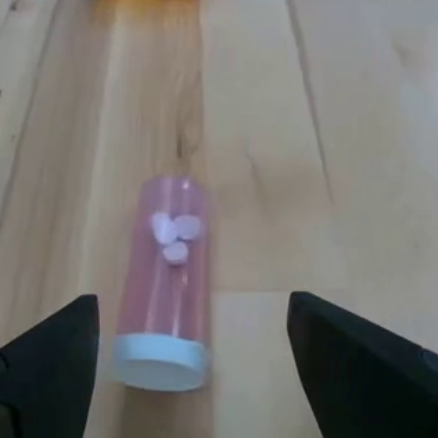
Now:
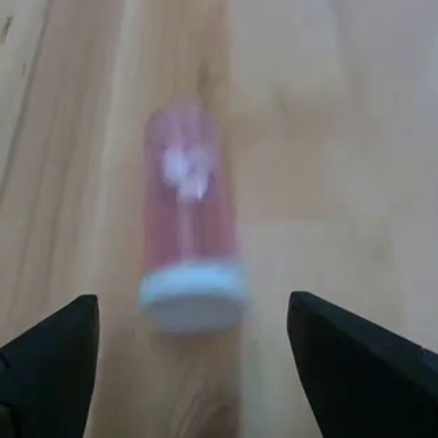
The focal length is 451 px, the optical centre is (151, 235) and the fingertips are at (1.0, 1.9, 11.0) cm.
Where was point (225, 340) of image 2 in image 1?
[196, 408]
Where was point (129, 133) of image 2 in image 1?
[110, 200]
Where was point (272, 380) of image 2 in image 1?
out of view
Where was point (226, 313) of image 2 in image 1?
[197, 384]
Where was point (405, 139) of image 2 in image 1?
[372, 208]
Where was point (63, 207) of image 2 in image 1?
[47, 276]
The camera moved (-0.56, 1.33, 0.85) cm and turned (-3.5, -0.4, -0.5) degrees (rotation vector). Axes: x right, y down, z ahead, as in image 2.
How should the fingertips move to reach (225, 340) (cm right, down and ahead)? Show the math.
Same point in image 1: (196, 408)
Lens distortion: small
Without the rotation = (196, 408) rotated by (3.5, 0.4, 0.5) degrees = (197, 378)
Parallax in y = 378 - 340 = 38 px
Pixels from centre = 378 - 235 = 143 px
Depth = (focal length * move down - pixels from centre * move ahead) / parallax = (451 * 1.33 - 143 * 0.85) / 38 = (599.83 - 121.55) / 38 = 478.28 / 38 = 12.6 cm
Right of the camera = (x - centre x) * depth / focal length = (225 - 151) * 12.6 / 451 = 2.1 cm
Down from the camera = (y - centre y) * depth / focal length = (340 - 235) * 12.6 / 451 = 2.9 cm
From the fingertips = (right, down, depth) - fingertips = (2.1, 2.9, 12.6) - (1.0, 1.9, 11.0) = (1.1, 1.0, 1.6) cm
If I closed now, would that point be between the fingertips? maybe
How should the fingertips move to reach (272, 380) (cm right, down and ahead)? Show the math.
Same point in image 1: out of view, so can't triangulate
Depth by eye: about 11.3 cm
Right of the camera = (x - centre x) * depth / focal length = (272 - 151) * 11.3 / 451 = 3.0 cm
Down from the camera = (y - centre y) * depth / focal length = (380 - 235) * 11.3 / 451 = 3.6 cm
From the fingertips = (right, down, depth) - fingertips = (3.0, 3.6, 11.3) - (1.0, 1.9, 11.0) = (2.0, 1.7, 0.3) cm
If I closed now, would that point be between the fingertips? maybe
